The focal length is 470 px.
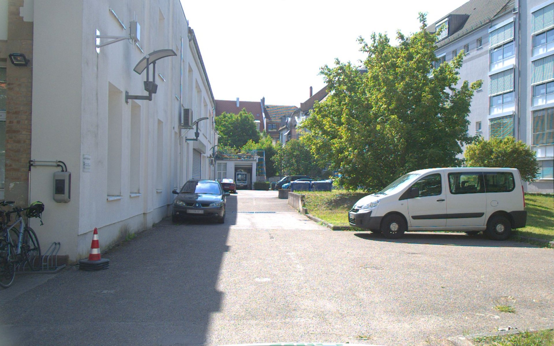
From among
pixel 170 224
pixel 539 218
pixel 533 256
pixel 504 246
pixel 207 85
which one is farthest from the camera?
pixel 207 85

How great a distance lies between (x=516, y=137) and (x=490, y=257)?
25.7 meters

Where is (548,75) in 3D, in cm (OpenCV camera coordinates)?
(1661, -563, 2900)

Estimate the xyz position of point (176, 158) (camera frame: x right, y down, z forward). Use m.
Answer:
(-4.53, -0.50, 20.16)

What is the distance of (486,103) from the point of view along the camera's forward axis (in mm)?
34984

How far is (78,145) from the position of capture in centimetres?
777

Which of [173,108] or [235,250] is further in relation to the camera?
[173,108]

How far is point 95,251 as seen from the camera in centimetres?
751

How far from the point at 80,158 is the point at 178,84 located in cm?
1304

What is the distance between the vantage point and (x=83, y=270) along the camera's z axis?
7.27m

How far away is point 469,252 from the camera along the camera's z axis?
9940 mm

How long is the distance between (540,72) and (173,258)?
95.3ft

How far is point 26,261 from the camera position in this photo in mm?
6799

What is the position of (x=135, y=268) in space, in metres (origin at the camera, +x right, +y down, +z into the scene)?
(-2.35, 1.51, 7.51)

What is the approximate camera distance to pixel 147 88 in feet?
35.0

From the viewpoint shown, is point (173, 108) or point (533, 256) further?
point (173, 108)

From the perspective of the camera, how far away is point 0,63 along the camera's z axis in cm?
802

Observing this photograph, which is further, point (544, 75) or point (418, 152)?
point (544, 75)

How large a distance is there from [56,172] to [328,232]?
8.16 meters

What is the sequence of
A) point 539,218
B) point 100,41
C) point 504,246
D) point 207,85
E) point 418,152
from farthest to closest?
1. point 207,85
2. point 418,152
3. point 539,218
4. point 504,246
5. point 100,41

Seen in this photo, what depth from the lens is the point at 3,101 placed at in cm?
844

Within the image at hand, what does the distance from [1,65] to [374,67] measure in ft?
60.1

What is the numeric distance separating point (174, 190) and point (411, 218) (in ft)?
31.4
